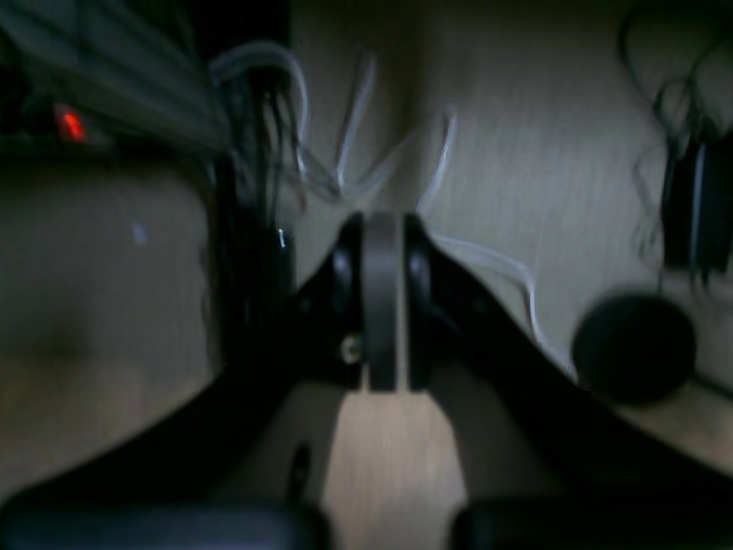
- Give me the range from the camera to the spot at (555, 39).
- Around 38.8 centimetres
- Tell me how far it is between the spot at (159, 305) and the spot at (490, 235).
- Around 33.1 centimetres
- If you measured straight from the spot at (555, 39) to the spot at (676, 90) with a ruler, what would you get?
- Around 13.6 centimetres
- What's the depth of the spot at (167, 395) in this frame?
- Around 43.4 centimetres
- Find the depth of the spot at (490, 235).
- Around 40.9 centimetres
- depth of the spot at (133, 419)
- Around 43.7 centimetres
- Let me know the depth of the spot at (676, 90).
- Around 39.6 centimetres
